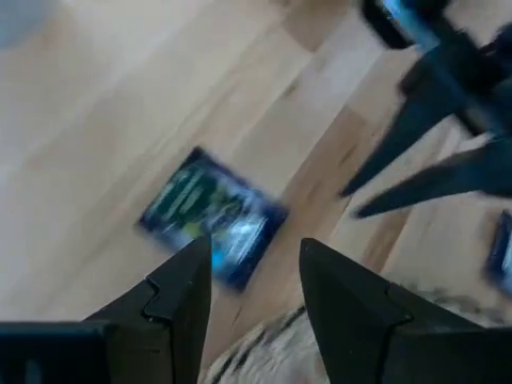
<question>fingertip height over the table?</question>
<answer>10.8cm.</answer>
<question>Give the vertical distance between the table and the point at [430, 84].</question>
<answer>9.9cm.</answer>
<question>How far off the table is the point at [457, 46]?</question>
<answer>10.9cm.</answer>
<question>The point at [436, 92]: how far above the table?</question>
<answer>9.9cm.</answer>
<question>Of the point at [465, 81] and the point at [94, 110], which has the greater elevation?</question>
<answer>The point at [465, 81].</answer>
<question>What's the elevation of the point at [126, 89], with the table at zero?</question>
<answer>0.0cm.</answer>
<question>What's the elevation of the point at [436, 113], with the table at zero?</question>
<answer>9.5cm.</answer>
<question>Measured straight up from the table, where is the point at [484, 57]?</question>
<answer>11.1cm.</answer>
